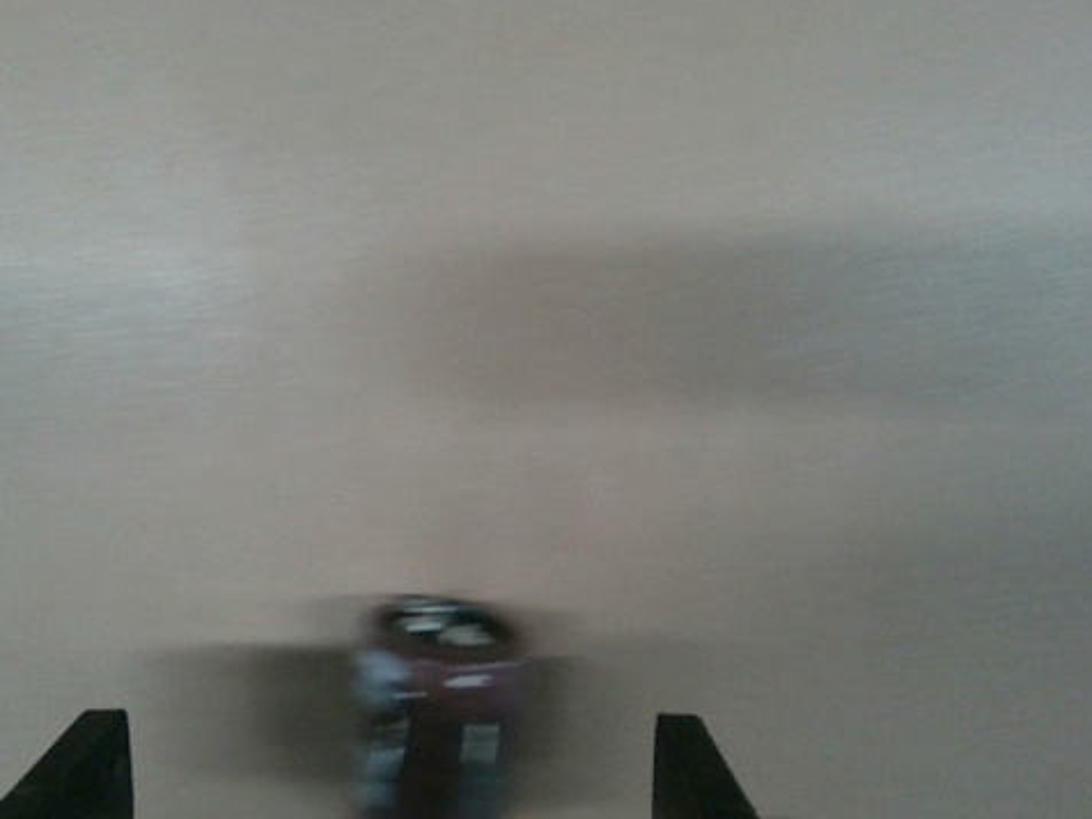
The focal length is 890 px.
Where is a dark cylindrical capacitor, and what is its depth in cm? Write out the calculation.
Pixel: (437, 666)
Opposite edges: (362, 779), (501, 786)
Size in pixels = sqrt((501 - 362)^2 + (786 - 779)^2) = 139 px
True size ≈ 2.4 cm
Depth = focal length * true size / size in pixels = 890 * 2.4 / 139 = 15.4 cm
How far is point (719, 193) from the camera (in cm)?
15.8
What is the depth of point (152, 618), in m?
0.176
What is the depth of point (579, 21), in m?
0.155
